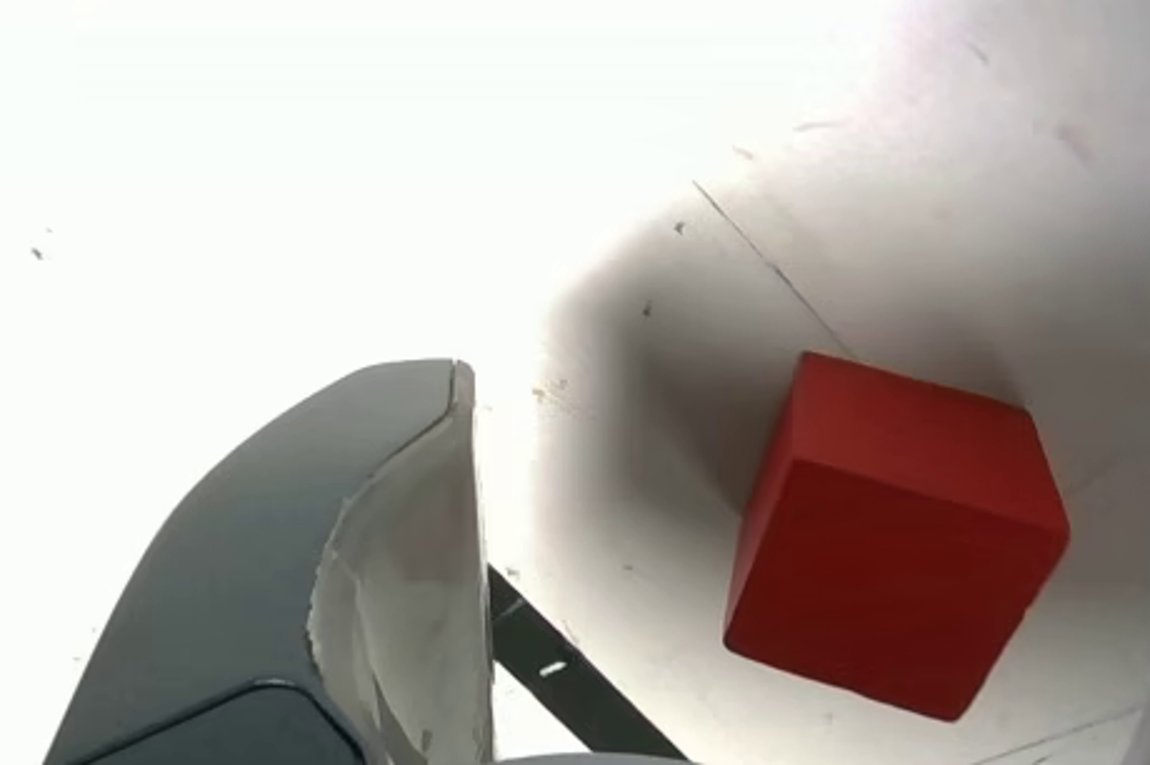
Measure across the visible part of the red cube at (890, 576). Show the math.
Real size: about 5.5 cm
Opposite edges: (853, 691), (951, 389)
Size in pixels = sqrt((951 - 853)^2 + (691 - 389)^2) = 318 px
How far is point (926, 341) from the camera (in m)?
0.169
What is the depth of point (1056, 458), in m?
0.172
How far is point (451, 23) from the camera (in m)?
0.167
